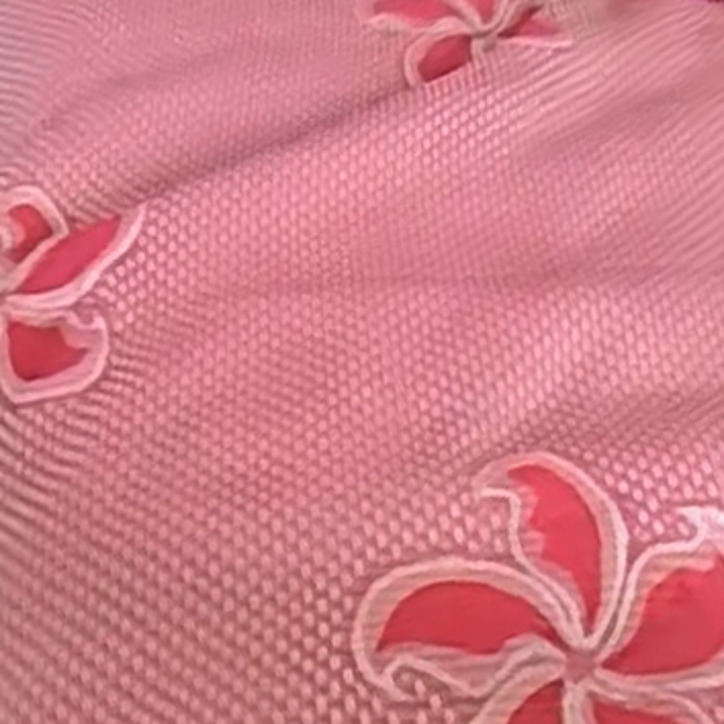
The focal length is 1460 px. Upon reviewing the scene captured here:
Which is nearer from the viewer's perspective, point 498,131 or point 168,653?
point 168,653

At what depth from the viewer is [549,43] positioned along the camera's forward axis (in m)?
0.720

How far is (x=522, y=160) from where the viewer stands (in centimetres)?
64.8

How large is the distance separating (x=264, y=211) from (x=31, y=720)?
24.3 centimetres

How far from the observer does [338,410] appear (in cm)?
52.3

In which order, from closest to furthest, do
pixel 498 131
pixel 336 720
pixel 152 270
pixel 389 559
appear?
pixel 336 720 < pixel 389 559 < pixel 152 270 < pixel 498 131

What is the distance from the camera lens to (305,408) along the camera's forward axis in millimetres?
524

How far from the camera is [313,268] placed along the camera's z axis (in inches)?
22.98

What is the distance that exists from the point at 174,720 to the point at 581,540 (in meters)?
0.139

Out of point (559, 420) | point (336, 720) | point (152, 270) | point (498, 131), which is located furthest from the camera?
point (498, 131)

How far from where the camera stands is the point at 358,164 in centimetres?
64.9

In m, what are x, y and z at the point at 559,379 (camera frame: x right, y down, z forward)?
(0.073, 0.006, 0.539)

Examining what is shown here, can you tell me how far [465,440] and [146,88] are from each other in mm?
295

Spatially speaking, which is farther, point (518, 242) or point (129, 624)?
point (518, 242)

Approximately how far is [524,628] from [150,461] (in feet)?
0.485

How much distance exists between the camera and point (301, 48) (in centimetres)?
75.7

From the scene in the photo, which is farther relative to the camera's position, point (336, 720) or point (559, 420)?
point (559, 420)

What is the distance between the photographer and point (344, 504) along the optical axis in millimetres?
485

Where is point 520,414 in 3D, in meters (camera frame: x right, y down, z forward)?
(0.057, 0.019, 0.522)

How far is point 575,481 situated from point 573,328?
0.309 ft

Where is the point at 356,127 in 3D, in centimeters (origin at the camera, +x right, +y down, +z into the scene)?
(-0.2, -10.9, 67.8)

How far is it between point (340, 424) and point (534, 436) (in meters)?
0.068

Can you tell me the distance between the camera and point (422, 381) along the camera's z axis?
0.535 meters
